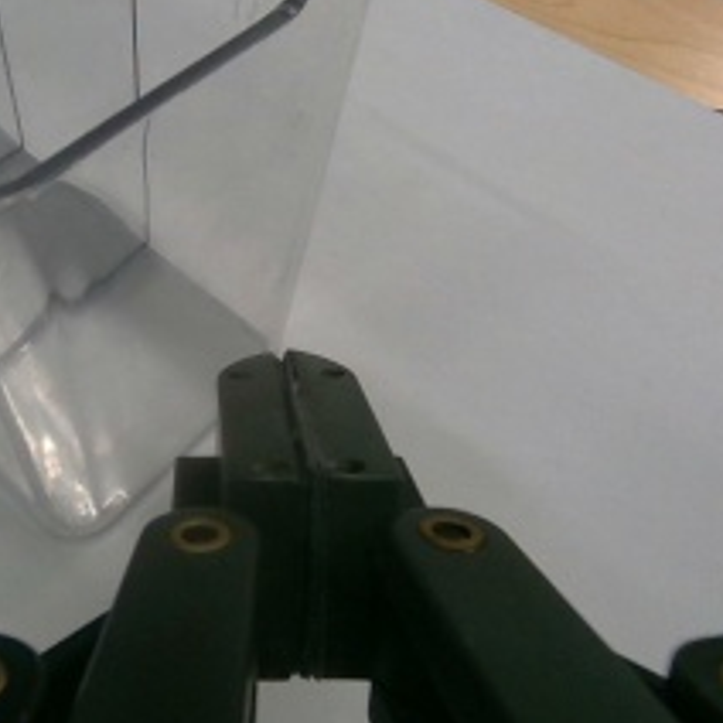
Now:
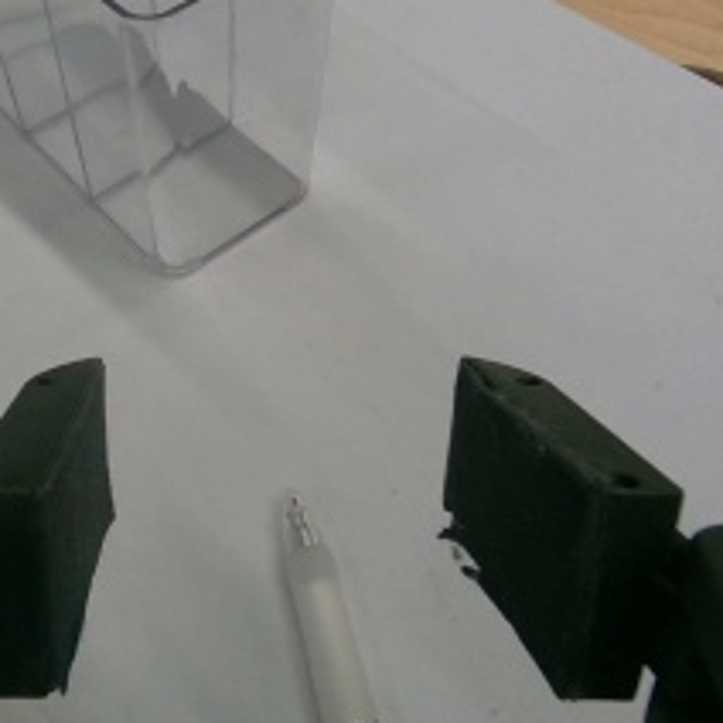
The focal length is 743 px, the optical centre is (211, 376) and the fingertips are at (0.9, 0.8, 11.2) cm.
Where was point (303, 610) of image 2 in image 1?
out of view
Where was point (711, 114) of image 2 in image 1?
out of view
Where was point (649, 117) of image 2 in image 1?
[719, 194]
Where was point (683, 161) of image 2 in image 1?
out of view
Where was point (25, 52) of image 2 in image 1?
out of view
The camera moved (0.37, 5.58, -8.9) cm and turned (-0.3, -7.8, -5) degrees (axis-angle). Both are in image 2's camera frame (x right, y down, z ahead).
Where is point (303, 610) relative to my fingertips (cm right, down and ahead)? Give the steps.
Match in image 1: out of view, so can't triangulate
Depth by eye ≈ 17.2 cm
Right of the camera = (x - centre x) * depth / focal length = (303 - 211) * 17.2 / 743 = 2.1 cm
Down from the camera = (y - centre y) * depth / focal length = (610 - 376) * 17.2 / 743 = 5.4 cm
From the fingertips = (right, down, depth) - fingertips = (2.1, 5.4, 17.2) - (0.9, 0.8, 11.2) = (1.2, 4.6, 6.0) cm
Is that point where the fingertips would close? no
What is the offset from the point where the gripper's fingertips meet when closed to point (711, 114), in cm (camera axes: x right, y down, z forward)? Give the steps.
Match in image 1: out of view, so can't triangulate
Depth by eye ≈ 25.5 cm
Right of the camera ≈ 17.4 cm
Down from the camera ≈ -9.1 cm
From the fingertips = (right, down, depth) - fingertips = (17.4, -9.1, 25.5) - (0.9, 0.8, 11.2) = (16.5, -9.9, 14.3) cm
Is that point where the fingertips would close? no
